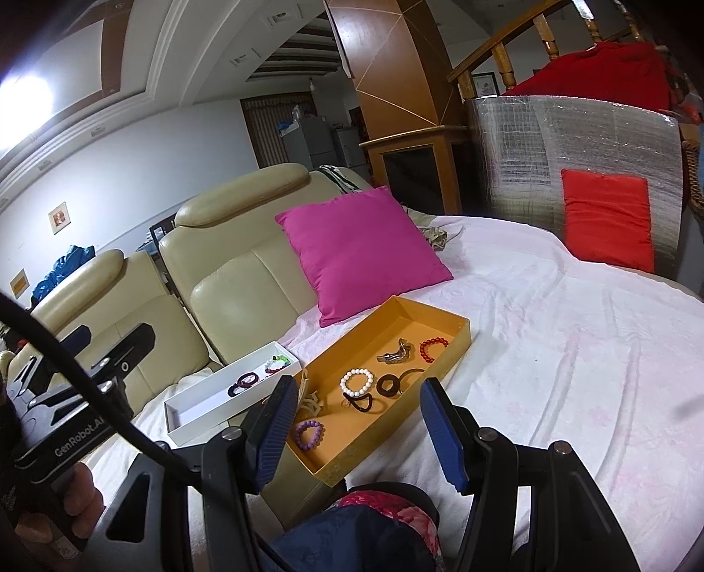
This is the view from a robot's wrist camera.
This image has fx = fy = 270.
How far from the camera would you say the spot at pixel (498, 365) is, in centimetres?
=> 43.2 cm
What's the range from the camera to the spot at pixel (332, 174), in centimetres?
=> 106.8 cm
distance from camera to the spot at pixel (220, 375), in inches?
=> 22.9 in
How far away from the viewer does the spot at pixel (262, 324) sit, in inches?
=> 27.7 in
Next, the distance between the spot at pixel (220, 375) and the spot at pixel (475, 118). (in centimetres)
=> 134.7 cm
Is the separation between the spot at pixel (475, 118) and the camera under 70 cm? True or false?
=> false
